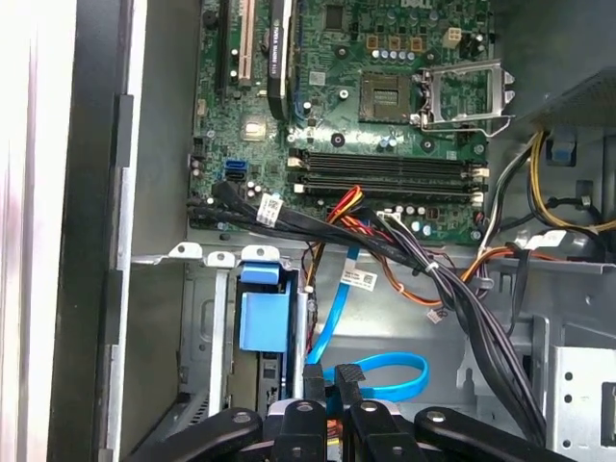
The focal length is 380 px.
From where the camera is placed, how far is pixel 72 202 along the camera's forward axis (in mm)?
157

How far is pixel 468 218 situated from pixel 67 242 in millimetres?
284

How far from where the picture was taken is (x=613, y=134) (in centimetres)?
30.9

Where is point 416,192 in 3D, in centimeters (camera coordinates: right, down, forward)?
(8.3, -3.2, 28.7)

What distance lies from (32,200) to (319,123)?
0.852 feet

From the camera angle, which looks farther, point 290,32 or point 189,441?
point 290,32

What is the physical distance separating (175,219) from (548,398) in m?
0.251

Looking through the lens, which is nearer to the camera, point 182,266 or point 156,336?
point 156,336

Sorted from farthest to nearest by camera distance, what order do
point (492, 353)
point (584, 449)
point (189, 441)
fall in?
1. point (492, 353)
2. point (584, 449)
3. point (189, 441)

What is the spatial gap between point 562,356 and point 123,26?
0.241 metres

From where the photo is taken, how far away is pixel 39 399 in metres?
0.329

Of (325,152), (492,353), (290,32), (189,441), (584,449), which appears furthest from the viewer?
(325,152)

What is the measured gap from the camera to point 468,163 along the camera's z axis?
0.306 metres

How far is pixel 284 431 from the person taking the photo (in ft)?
0.328

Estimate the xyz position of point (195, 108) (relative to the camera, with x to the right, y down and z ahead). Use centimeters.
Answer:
(-9.1, -10.6, 31.7)

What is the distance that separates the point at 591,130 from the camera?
0.299 metres

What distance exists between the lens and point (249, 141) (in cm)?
31.6

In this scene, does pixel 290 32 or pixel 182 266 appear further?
pixel 182 266

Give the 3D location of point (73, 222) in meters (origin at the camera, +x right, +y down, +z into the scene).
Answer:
(-0.096, -0.005, 0.157)

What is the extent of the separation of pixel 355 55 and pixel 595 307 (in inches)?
9.86

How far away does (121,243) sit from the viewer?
0.164 meters

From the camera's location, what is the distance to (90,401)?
156mm

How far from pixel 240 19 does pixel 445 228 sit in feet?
0.798
